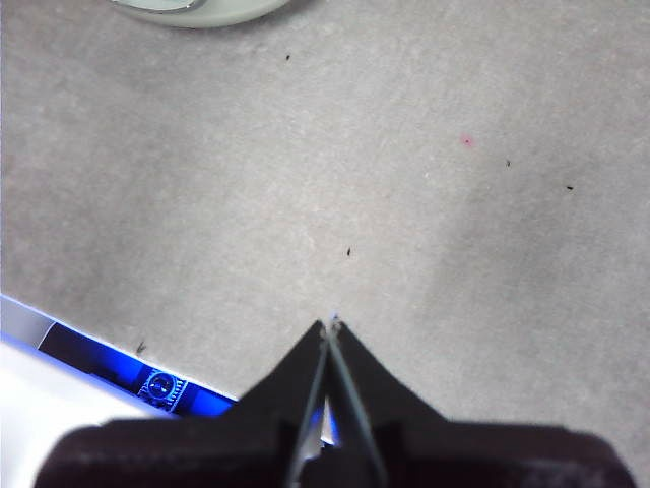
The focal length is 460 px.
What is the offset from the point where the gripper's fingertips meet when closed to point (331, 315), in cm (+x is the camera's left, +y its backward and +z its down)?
(0.1, -20.6, 2.9)

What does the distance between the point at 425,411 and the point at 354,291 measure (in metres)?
0.261

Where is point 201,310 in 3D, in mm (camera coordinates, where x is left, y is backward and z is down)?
(96, -333, 49)

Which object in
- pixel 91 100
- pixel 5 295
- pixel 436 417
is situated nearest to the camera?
pixel 436 417

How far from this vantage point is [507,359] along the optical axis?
344 millimetres

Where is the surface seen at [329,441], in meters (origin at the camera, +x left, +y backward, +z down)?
(0.002, -0.267, 0.116)

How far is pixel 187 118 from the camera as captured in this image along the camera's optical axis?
0.357 meters

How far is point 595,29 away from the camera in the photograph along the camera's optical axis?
39.8cm

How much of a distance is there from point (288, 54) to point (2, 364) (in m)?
0.310

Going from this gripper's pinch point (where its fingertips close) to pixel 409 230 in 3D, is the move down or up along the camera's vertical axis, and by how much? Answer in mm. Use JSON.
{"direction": "up", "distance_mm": 35}

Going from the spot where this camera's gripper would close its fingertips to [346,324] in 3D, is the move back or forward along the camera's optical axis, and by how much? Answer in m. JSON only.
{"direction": "forward", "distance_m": 0.207}

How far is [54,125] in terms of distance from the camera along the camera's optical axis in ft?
1.138

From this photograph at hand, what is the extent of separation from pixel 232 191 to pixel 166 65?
0.377 feet

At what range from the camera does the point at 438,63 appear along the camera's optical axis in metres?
0.381

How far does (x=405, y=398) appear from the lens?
8.7cm

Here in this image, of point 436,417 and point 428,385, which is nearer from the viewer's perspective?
point 436,417

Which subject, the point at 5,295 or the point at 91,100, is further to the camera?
the point at 91,100

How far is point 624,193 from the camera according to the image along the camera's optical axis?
37.4 centimetres

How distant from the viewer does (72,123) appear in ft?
1.142

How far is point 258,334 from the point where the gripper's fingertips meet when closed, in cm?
21.1

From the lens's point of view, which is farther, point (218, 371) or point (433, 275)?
point (433, 275)

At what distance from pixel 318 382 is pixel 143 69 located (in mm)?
343

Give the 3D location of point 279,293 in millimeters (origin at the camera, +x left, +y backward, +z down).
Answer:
(40, -340, 38)

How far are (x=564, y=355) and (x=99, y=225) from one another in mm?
359

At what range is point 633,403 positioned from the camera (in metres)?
0.345

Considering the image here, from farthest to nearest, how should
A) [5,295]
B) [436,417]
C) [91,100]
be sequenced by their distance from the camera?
[91,100]
[5,295]
[436,417]
